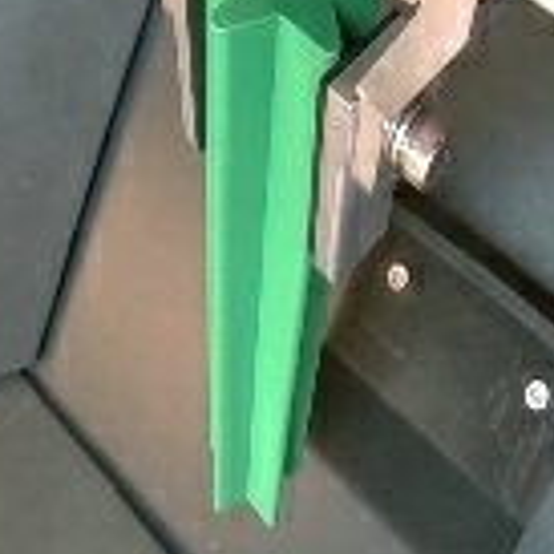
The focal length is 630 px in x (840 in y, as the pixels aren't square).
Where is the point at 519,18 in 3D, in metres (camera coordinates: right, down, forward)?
(0.110, -0.089, 0.293)

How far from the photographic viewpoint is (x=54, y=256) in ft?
1.344

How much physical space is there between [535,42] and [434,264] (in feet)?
0.287

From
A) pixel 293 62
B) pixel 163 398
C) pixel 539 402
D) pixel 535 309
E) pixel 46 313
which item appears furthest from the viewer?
pixel 46 313

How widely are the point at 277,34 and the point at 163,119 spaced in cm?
26.8

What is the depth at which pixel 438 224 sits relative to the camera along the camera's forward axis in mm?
271

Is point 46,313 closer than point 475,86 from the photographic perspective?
No

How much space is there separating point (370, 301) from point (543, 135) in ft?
0.326

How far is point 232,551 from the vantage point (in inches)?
15.08

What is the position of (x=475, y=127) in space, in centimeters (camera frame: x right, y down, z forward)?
(9.4, -5.3, 30.4)

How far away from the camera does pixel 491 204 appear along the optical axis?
304 mm

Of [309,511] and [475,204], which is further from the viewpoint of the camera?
[309,511]

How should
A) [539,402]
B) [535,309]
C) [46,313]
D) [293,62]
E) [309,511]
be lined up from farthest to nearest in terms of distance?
[46,313]
[309,511]
[539,402]
[535,309]
[293,62]

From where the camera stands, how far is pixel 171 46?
0.373 m

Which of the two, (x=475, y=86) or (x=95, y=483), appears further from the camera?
(x=95, y=483)

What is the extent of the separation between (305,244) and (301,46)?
35 millimetres

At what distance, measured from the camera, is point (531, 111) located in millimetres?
293

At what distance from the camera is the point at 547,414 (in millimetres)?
294

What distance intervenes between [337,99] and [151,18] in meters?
0.298

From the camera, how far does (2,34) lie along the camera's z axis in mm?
358

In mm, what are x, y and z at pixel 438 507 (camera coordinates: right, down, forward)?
(77, 83, 303)

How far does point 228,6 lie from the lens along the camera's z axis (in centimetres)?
12.1

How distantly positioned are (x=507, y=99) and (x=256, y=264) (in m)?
0.192
